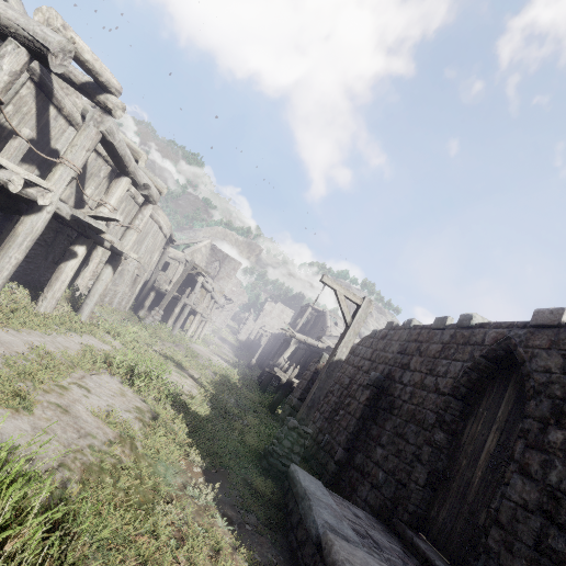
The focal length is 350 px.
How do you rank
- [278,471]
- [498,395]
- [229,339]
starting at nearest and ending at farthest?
1. [498,395]
2. [278,471]
3. [229,339]

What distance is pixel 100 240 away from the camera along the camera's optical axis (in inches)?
384

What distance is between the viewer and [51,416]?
4309 mm

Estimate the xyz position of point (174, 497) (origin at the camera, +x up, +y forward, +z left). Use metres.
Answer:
(-2.74, 4.49, 1.39)

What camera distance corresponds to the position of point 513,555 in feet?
16.3

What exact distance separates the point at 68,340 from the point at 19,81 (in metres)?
5.93

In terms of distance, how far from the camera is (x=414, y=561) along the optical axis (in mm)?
6101

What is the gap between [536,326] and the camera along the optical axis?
6.63 meters

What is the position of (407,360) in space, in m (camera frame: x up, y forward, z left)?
(-2.13, 9.94, -3.41)

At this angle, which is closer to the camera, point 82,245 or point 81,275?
point 82,245

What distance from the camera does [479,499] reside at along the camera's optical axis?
6219 millimetres

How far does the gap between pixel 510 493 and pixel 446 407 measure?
7.45 feet

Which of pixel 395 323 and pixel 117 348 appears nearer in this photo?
pixel 117 348

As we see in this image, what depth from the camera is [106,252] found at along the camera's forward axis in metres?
15.3

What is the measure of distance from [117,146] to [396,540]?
1040 cm

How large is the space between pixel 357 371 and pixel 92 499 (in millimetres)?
10123

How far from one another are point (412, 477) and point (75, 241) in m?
9.85

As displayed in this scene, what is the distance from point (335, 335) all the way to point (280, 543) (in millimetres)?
33656

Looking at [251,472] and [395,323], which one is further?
[395,323]

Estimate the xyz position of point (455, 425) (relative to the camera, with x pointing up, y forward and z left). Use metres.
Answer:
(-2.93, 7.49, -3.54)

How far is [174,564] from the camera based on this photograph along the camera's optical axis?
11.5 ft

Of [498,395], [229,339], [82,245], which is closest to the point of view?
[498,395]

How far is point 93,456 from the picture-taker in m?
4.06
